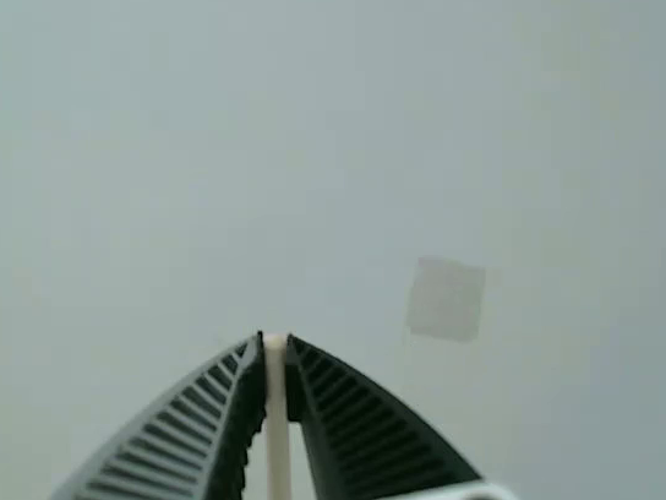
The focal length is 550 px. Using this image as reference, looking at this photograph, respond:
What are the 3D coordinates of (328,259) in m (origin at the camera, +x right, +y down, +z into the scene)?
(-0.003, 0.007, 0.436)

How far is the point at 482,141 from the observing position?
0.46m

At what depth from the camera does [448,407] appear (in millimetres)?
446

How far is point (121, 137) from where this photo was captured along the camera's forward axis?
41.8 cm

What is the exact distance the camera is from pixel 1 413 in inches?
15.22

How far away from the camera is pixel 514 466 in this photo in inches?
17.82

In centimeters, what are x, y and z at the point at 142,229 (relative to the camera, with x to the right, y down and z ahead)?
(-14.3, -1.5, 41.2)

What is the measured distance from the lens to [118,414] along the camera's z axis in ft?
1.31

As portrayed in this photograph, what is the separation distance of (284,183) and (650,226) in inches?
12.54

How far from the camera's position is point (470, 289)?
1.495 ft

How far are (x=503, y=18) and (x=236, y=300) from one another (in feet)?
1.05

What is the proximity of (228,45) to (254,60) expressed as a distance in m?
0.02

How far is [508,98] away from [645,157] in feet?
0.44

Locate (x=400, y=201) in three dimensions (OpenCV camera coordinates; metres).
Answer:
(0.055, -0.039, 0.451)

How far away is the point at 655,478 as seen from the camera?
47.7 centimetres

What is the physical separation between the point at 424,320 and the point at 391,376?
0.171 feet

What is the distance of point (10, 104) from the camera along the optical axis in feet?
1.31

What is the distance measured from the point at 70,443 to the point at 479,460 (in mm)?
311
